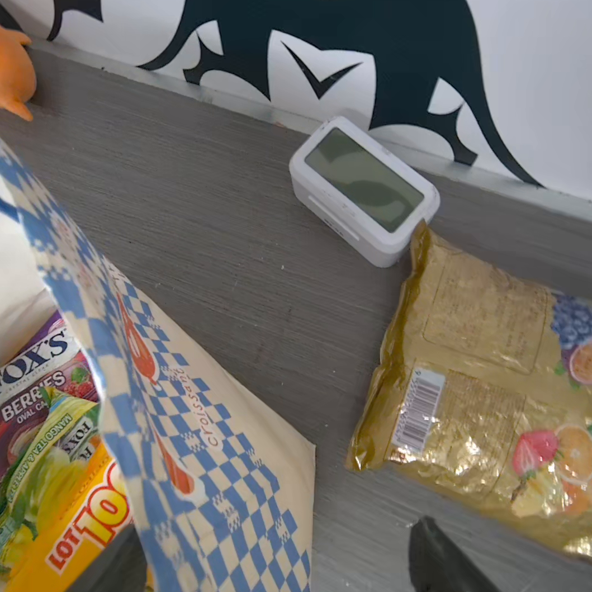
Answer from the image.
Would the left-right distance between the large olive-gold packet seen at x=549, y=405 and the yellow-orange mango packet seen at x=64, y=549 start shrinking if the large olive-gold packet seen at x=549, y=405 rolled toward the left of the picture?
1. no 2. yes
2. yes
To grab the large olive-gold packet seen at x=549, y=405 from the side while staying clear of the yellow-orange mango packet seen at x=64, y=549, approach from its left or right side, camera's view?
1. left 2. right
2. right
